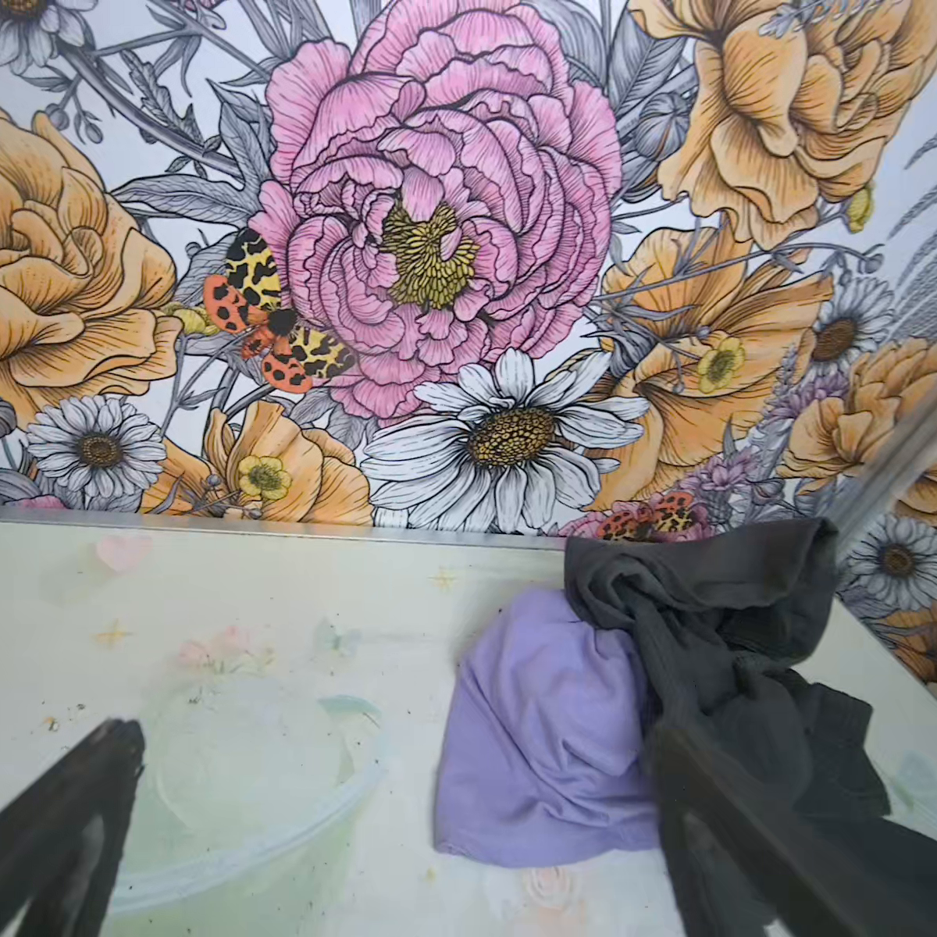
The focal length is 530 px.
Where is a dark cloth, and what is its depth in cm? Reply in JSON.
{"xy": [723, 603], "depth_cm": 48.4}
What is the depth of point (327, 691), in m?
0.458
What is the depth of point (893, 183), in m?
0.530
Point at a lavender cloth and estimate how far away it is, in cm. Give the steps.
Position in the image: (541, 789)
Endpoints: (445, 735), (641, 720)
Apparent span = √((641 − 445)² + (735 − 720)²) = 197 px
Real span ≈ 16.2 cm
Depth = focal length × real span / apparent span = 530 × 16.2 / 197 = 43.6 cm
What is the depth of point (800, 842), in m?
0.065
